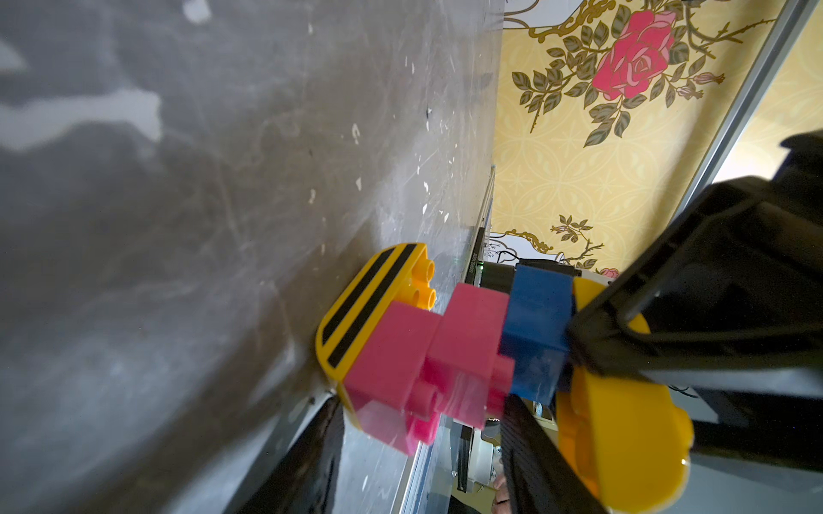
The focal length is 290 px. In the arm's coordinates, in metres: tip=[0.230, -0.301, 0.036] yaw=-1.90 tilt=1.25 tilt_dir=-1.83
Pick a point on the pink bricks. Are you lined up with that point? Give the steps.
Pink bricks: pixel (467, 338)
Where the gripper would land if it went straight down: (414, 411)
Error right in the image ~ 0.008 m
Error up in the image ~ 0.025 m
Image right, in the arm's axes = (cos(yaw), sin(yaw)) = (cos(-1.90), sin(-1.90)) = (-0.323, -0.946)
Image up, in the arm's axes = (-sin(yaw), cos(yaw)) = (0.946, -0.323)
Move = error right * image right + error up * image up = 0.008 * (-0.323, -0.946) + 0.025 * (0.946, -0.323) = (0.021, -0.016) m
Target = tip + move = (0.230, -0.301) + (0.021, -0.016) = (0.251, -0.317) m
Length of the move = sqrt(0.021**2 + (-0.016)**2) = 0.026 m
Lined up (within 0.02 m)? 0.026 >= 0.02, so no
